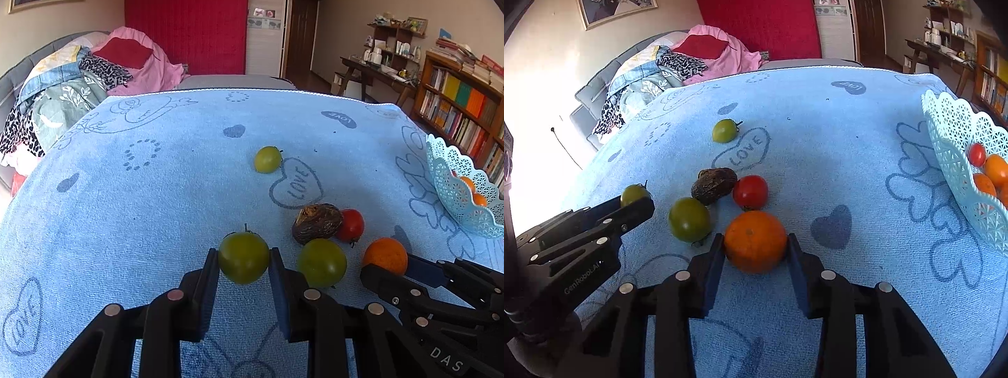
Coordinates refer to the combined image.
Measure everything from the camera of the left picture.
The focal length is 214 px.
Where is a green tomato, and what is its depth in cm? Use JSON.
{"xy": [244, 263], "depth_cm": 10.7}
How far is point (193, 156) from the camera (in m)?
0.240
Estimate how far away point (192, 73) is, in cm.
251.0
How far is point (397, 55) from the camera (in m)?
1.317
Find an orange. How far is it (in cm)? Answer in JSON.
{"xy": [386, 256], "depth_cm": 12.3}
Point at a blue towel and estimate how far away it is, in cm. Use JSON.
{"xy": [141, 213], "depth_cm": 17.6}
